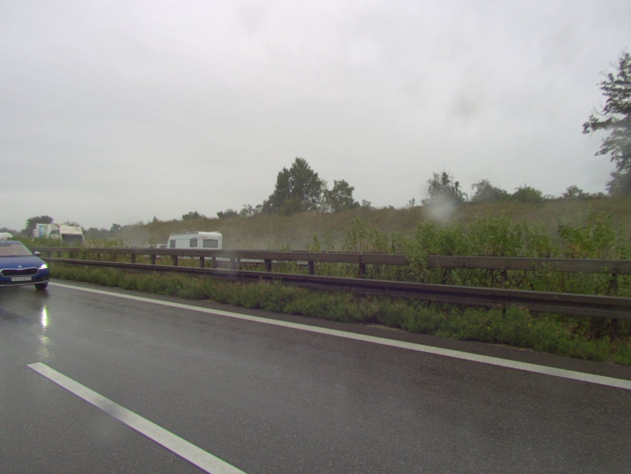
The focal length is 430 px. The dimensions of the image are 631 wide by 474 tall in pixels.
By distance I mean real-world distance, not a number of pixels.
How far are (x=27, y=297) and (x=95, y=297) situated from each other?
280 cm

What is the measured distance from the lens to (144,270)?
1317 cm

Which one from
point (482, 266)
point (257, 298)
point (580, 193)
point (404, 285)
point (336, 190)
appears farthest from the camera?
point (336, 190)

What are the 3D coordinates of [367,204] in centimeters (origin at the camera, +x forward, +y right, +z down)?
(4877, 582, -357)

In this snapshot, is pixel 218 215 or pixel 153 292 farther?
pixel 218 215

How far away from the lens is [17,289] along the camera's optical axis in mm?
12363

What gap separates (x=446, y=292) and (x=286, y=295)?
130 inches

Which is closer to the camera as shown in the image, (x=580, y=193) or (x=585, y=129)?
(x=580, y=193)

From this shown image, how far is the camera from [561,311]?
5939 millimetres

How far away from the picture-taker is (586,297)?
5.73m

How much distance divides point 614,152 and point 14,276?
51585 millimetres

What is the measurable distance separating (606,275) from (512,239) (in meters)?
1.29

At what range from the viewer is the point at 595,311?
571 cm

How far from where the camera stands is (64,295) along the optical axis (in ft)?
39.0

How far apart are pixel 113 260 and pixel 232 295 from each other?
7345 millimetres

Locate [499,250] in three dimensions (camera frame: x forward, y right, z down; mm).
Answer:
(6863, 2896, 211)

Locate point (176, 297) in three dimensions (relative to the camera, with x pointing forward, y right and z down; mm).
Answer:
(11431, -3715, 1559)

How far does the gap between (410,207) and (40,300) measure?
38.6 metres

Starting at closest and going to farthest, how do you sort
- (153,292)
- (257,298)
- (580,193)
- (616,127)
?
(257,298)
(153,292)
(580,193)
(616,127)

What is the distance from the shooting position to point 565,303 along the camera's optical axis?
19.5 ft

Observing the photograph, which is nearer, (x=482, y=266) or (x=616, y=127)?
(x=482, y=266)

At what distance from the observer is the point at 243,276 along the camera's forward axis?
10203 millimetres

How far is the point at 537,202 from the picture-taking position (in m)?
36.3
